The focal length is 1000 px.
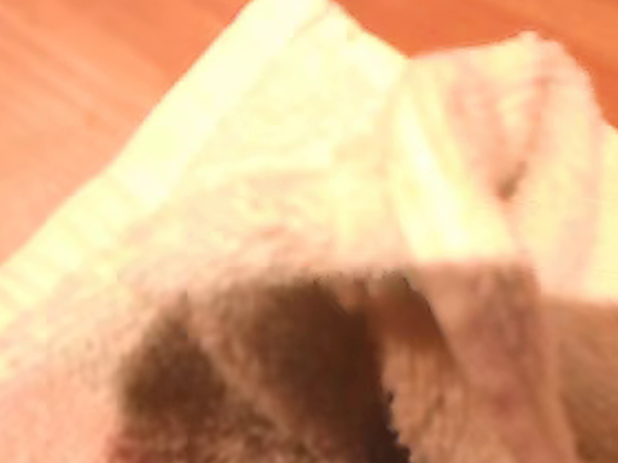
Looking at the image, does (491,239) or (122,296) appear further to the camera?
(122,296)

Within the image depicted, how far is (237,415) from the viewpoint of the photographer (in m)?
0.143

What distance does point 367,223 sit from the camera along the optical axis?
0.464 ft

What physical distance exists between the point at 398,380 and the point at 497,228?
2.3 centimetres

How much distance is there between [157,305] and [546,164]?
0.198 ft

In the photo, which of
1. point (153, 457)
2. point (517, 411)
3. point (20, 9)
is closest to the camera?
point (517, 411)

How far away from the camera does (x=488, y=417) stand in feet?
0.395

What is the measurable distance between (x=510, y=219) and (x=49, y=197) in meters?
0.085

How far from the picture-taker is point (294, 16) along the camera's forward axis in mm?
166

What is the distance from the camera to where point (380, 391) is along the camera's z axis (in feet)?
0.432

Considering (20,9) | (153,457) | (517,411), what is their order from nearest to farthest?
(517,411)
(153,457)
(20,9)

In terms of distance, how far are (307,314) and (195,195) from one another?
32mm

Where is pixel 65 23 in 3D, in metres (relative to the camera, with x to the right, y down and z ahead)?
(-0.045, -0.038, 0.191)

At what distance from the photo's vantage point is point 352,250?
0.459ft

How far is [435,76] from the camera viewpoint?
0.460 ft

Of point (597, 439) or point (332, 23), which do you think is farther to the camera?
point (332, 23)

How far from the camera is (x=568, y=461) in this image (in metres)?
0.119

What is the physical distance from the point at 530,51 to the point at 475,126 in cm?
1.4

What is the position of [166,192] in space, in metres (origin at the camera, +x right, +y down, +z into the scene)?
(-0.023, -0.006, 0.163)

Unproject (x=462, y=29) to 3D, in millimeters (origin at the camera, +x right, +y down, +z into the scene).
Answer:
(24, -32, 160)

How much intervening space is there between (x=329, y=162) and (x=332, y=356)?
0.103 ft

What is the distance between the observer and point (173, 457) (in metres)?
0.146
